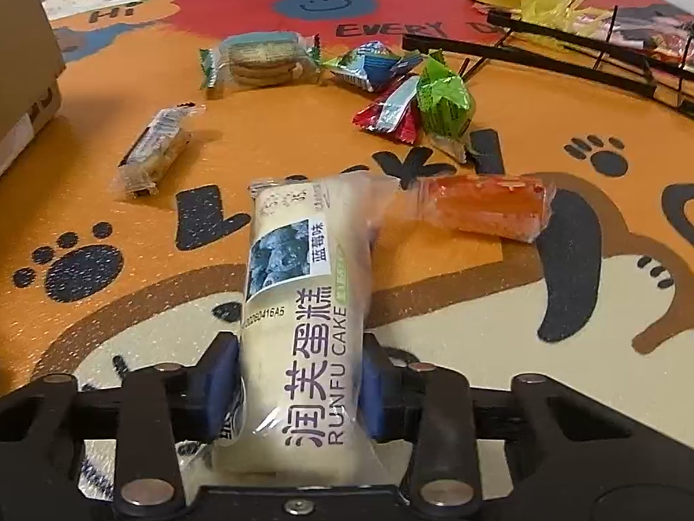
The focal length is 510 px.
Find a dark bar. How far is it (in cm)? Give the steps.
Pixel: (154, 149)
Opposite edges: (139, 136), (176, 159)
Span in the image = √((176 − 139)² + (159 − 136)²) = 44 px
Physical span ≈ 2.2 cm
Depth = focal length × physical span / span in the image = 510 × 2.2 / 44 = 25.5 cm
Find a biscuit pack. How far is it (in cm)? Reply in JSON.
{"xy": [264, 60], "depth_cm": 31.2}
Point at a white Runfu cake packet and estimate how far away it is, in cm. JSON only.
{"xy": [300, 319], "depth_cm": 13.0}
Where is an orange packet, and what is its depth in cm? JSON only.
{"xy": [478, 202], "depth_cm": 20.3}
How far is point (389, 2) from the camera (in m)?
0.453
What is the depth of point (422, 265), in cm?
20.3
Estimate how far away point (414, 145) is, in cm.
26.8
